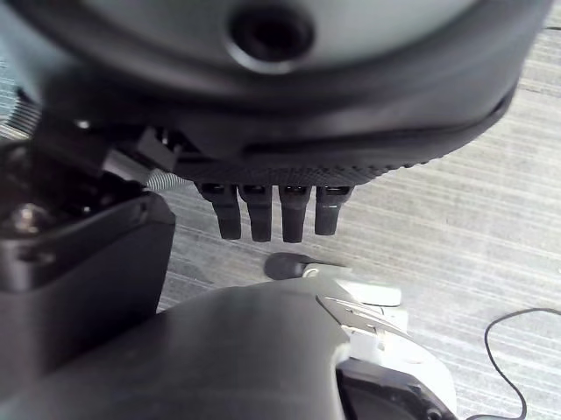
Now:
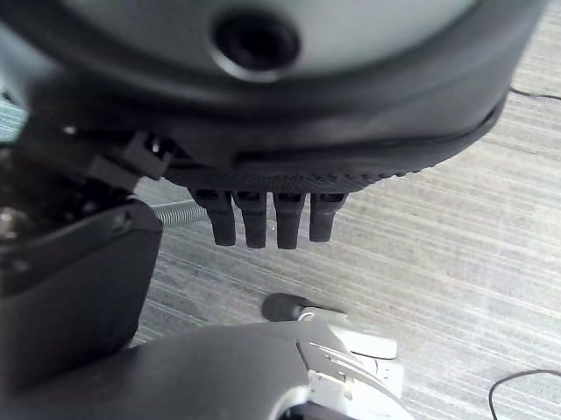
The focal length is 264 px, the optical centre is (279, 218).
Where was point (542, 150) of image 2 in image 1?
[546, 88]
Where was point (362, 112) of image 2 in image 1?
on the gripper
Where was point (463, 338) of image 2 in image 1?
[461, 283]
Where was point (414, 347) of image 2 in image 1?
[413, 294]
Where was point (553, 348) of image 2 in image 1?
[549, 288]
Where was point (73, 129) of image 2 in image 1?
moved
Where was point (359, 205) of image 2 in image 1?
hidden
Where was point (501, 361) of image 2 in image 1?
[498, 302]
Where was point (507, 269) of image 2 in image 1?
[506, 213]
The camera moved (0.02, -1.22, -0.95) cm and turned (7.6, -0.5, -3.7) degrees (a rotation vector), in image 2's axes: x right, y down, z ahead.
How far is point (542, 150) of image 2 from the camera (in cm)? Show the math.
In image 1: (546, 88)
Lens distortion: small
With the camera's turn undone = (546, 88) rotated by (-7.6, 0.5, 3.7) degrees = (544, 145)
Parallax in y = 145 - 150 = -5 px, too small to triangulate
Depth ≈ 58.9 cm
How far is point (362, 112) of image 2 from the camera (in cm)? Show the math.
In image 1: it moves with the camera, so can't triangulate
Depth ≈ 5.6 cm
